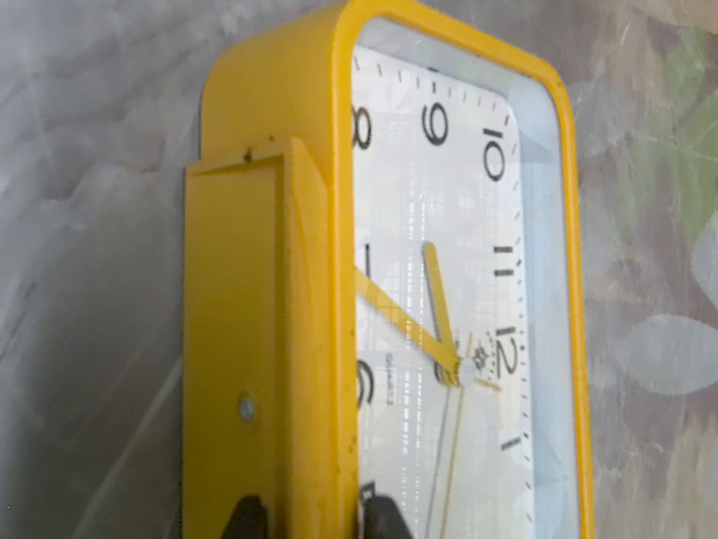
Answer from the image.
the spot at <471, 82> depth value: 14.4 cm.
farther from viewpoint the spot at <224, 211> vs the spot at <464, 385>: The spot at <464, 385>.
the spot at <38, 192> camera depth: 9.9 cm.
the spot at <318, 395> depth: 8.8 cm.
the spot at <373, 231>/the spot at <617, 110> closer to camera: The spot at <373, 231>.
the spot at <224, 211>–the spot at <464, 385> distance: 7.0 cm.
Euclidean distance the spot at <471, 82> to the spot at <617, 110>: 19.8 cm.
